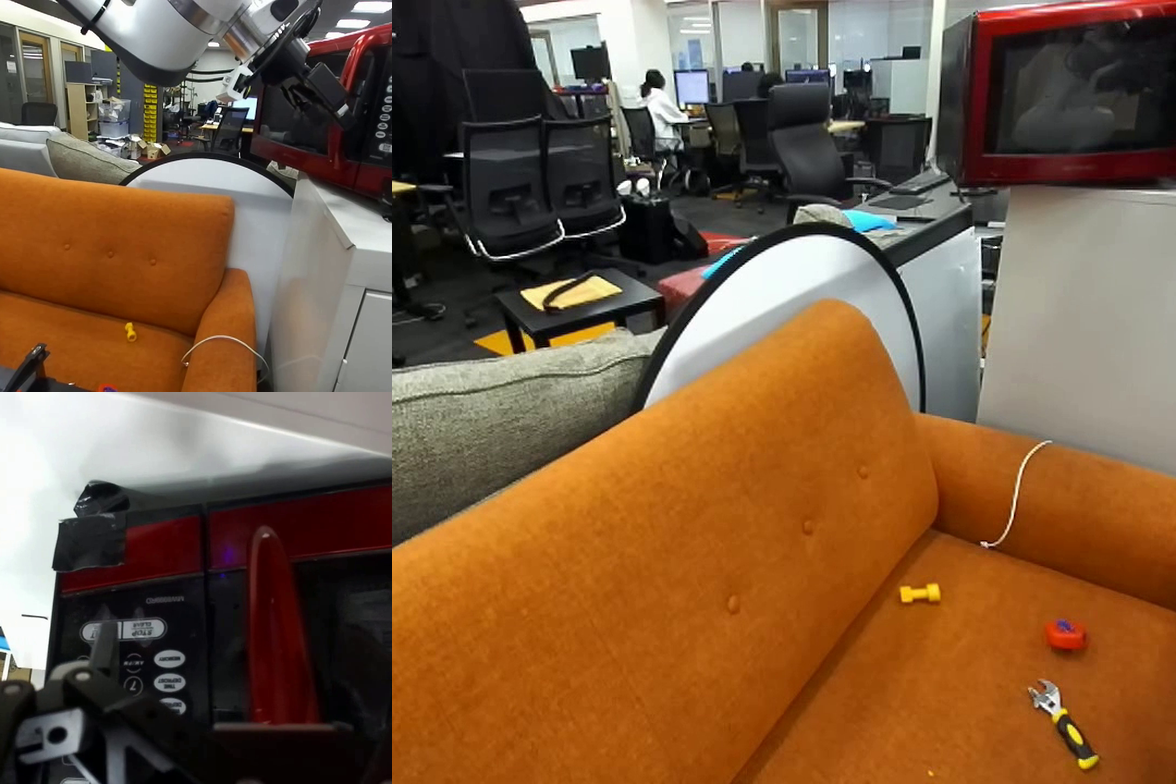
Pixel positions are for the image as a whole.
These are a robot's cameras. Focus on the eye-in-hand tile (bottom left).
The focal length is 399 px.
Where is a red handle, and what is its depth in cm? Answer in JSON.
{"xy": [277, 632], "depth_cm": 18.1}
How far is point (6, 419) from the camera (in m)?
0.23
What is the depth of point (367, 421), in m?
0.23
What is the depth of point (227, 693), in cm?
20.9
